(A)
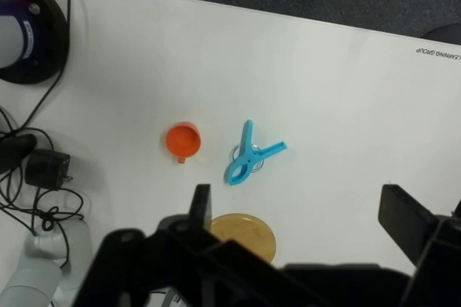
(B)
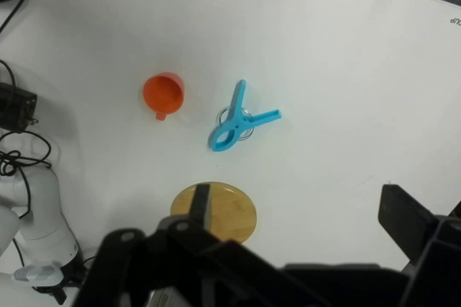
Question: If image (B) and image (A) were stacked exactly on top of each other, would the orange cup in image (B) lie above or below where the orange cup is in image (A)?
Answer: Above

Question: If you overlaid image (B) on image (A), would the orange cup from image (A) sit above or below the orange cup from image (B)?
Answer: Below

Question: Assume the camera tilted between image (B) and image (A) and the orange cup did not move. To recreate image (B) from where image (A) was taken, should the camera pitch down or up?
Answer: Down

